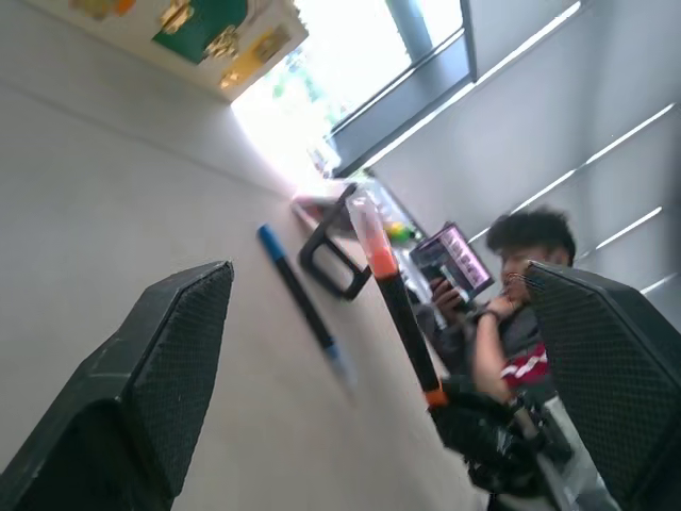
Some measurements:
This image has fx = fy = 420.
Prompt: how far apart the spot at pixel [144, 414] and the spot at pixel [264, 279]
Measure in centimetres. Answer in JSON.
Response: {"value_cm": 25.5}

Prompt: Can you tell how far the spot at pixel [198, 408] is from the camera? Measure in centimetres. Answer in JSON.
Response: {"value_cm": 7.9}

Prompt: Which has the larger distance to the camera, the spot at pixel [448, 303] or the spot at pixel [144, 414]? Answer in JSON.
Response: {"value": "spot at pixel [448, 303]"}

Prompt: Which of these two is further from the camera: the spot at pixel [178, 329], the spot at pixel [409, 412]? Answer in JSON.
Response: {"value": "spot at pixel [409, 412]"}

Prompt: Compute the depth of the spot at pixel [264, 279] in camera coordinates. Measure in centimetres. Answer in JSON.
Response: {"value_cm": 31.4}

